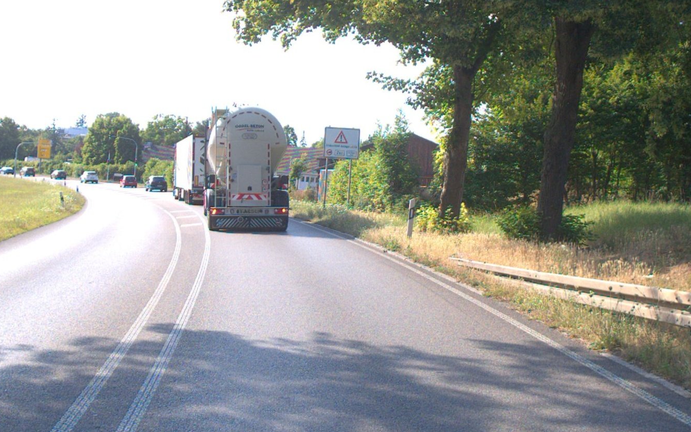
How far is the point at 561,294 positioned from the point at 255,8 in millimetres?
11985

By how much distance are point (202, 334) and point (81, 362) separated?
160 cm

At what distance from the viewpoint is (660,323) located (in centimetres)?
895

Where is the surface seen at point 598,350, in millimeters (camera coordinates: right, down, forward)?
(2410, 1212, 8146)

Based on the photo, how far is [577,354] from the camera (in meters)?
7.85

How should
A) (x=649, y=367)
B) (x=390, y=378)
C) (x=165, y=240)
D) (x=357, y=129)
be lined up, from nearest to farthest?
1. (x=390, y=378)
2. (x=649, y=367)
3. (x=165, y=240)
4. (x=357, y=129)

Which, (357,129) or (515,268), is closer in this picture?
(515,268)

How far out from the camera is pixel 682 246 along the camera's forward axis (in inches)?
523

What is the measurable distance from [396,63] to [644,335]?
17.1m

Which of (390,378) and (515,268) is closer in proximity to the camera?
(390,378)

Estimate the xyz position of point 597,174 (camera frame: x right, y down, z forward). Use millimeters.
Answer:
(9692, -1526, 32655)

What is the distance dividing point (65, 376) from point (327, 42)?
56.9 feet

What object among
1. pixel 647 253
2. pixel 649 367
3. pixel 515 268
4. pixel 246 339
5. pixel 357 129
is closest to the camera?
pixel 649 367

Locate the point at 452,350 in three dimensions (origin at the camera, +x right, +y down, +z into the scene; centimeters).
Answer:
(101, 121, 802)

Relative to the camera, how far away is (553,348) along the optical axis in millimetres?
8221

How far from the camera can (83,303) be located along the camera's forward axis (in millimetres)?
10423

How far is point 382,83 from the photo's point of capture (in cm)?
2049

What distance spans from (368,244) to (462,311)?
10.6m

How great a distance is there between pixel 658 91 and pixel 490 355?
14307mm

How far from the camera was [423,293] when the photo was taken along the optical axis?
1212 cm

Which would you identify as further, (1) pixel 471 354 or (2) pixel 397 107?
(2) pixel 397 107

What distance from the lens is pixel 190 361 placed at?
7.17 m

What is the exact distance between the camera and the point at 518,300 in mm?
10981
